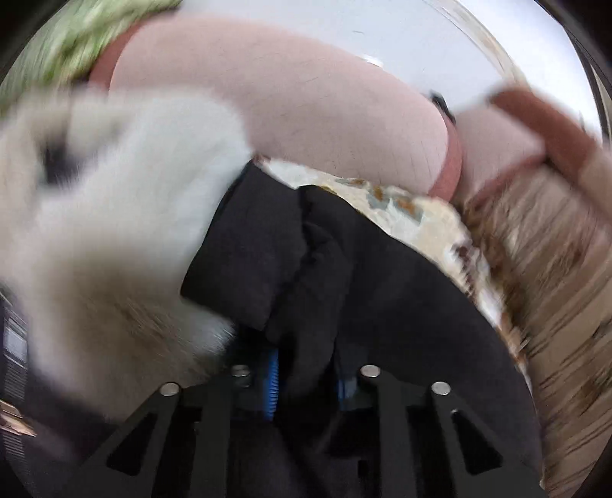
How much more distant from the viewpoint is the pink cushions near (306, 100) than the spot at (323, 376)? 20.3 cm, approximately.
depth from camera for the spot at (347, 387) It's roughly 7.5 cm from the lens.
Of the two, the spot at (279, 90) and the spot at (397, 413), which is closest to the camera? The spot at (397, 413) is in front.
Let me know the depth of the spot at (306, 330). Maybe 10.4 cm.
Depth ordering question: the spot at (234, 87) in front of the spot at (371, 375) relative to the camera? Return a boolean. False
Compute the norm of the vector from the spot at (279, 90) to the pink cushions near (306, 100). Around 4.5 cm, point to point.
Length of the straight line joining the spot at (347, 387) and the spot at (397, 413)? roughly 2.2 cm
